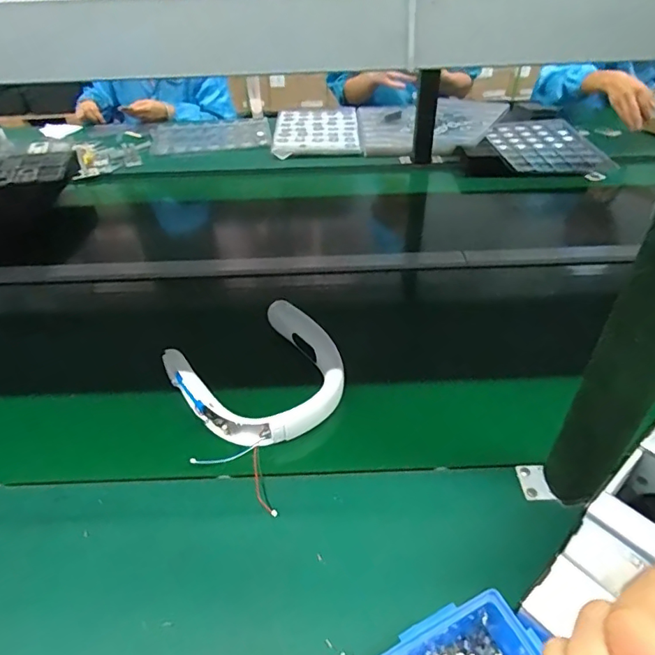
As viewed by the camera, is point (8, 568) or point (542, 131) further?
point (542, 131)

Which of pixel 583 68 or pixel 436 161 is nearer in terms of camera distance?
pixel 436 161

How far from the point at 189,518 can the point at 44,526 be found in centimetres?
14.9

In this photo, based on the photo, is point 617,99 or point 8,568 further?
point 617,99

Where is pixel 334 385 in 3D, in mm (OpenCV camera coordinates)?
(8, 71, 599)

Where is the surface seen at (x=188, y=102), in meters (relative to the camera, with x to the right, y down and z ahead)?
(-0.466, -0.754, 1.643)

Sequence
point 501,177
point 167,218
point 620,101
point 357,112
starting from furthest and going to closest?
point 167,218 → point 357,112 → point 620,101 → point 501,177

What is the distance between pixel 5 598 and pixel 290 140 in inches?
46.21

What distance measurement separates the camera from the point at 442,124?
1.36 m

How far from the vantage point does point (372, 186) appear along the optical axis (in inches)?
51.15

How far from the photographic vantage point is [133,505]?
519 millimetres

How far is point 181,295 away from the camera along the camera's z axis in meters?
1.54

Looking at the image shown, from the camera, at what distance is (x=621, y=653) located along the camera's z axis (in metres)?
0.14

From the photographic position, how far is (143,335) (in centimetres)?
162.4

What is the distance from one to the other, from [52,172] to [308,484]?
3.020ft

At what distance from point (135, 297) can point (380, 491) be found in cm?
124.6

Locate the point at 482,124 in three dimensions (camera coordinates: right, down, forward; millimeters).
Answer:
(425, -556, 1340)

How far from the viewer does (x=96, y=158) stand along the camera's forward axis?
128.7 centimetres

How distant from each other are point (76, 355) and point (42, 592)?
4.317 feet

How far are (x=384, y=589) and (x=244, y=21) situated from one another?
0.45 meters

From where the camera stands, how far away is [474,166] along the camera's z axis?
4.021 feet

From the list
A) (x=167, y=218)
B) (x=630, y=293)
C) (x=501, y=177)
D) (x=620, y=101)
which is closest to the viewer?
(x=630, y=293)

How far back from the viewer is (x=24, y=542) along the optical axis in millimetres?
495
